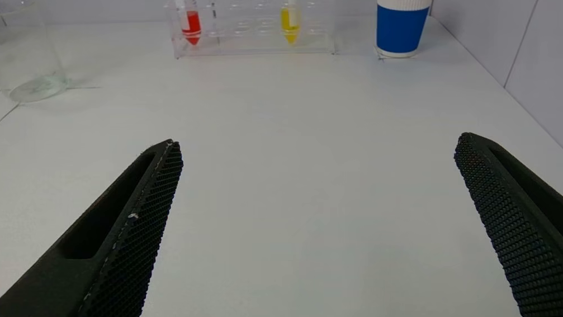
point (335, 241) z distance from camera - 262 millimetres
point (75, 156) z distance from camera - 359 millimetres
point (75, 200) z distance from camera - 308 millimetres
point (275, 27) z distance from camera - 540 millimetres
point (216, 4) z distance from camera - 669 millimetres
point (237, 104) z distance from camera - 427 millimetres
